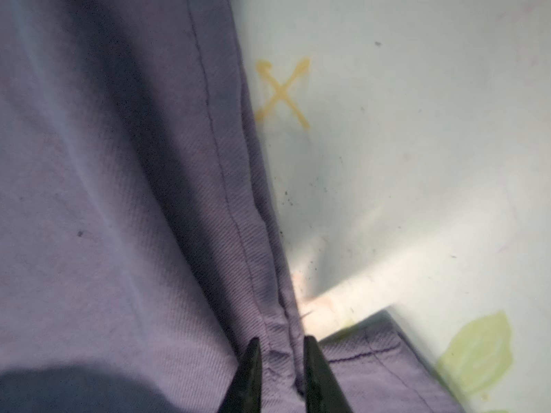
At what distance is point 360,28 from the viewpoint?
0.253 feet

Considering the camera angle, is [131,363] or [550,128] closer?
[550,128]

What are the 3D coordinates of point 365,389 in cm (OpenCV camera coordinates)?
(4.7, 8.9, 11.7)

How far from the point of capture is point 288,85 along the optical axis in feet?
0.28

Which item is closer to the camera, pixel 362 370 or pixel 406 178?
pixel 406 178

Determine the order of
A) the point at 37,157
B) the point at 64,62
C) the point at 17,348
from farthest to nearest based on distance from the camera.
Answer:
the point at 17,348
the point at 37,157
the point at 64,62

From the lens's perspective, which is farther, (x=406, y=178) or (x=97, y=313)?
(x=97, y=313)

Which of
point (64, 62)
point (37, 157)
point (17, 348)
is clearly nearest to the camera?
point (64, 62)

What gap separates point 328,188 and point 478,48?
0.204ft

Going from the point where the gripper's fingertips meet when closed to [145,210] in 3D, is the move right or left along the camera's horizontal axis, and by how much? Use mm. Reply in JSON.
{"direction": "left", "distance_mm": 48}

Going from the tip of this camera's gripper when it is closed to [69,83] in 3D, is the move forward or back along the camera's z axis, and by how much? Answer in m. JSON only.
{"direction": "back", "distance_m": 0.019}

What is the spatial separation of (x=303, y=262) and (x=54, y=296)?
127 millimetres

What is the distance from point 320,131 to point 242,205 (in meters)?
0.04

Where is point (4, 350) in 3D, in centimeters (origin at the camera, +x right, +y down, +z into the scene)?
(-15.2, 7.5, 13.0)

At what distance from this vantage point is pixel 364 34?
0.254 ft

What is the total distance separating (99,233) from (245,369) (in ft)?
0.28

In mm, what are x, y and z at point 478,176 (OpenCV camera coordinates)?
(75, -10, 85)

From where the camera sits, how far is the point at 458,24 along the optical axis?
7.3 cm

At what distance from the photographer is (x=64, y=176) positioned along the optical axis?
10.2 centimetres

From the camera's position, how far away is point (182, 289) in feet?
0.30

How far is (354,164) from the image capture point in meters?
0.09

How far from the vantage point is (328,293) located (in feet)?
0.35

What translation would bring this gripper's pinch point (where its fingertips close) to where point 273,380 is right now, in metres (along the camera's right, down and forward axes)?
(-0.001, 0.029, 0.022)

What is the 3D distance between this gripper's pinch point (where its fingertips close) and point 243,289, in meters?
0.03

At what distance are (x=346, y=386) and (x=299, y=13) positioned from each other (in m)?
0.15

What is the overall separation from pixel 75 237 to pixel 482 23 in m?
0.17

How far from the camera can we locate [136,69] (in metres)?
0.08
